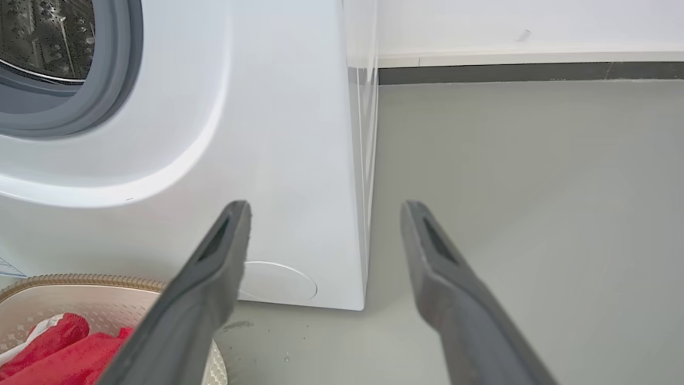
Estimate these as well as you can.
What distance is the clothes at (50, 376) from the camera at? A rough figure will do. Tell me briefly.
I'd say 37 centimeters.
What depth would a depth sensor at the camera report for pixel (227, 116)? A rough figure will do. Tell me briefly.
Roughly 28 centimeters from the viewpoint.
I want to know how far pixel (139, 155) is from the camera. A rough figure will do. Tell me briefly.
Close to 35 centimeters.
does pixel (319, 159) sit further than 40 centimeters away from the lens
Yes or no?
no
Estimate how far from the lens pixel (638, 328) is. A rough figure will do. Tell me briefly.
Approximately 49 centimeters.
the depth at pixel (170, 267)? A rough figure will do. Tell me briefly.
47 centimeters or so.
Calculate the distance from pixel (319, 159) to the clothes at (50, 376). A rough figure will do. Tell me briefly.
I'd say 37 centimeters.
Say the depth of pixel (72, 105). A rough figure will do. Tell me briefly.
It's roughly 31 centimeters from the lens.
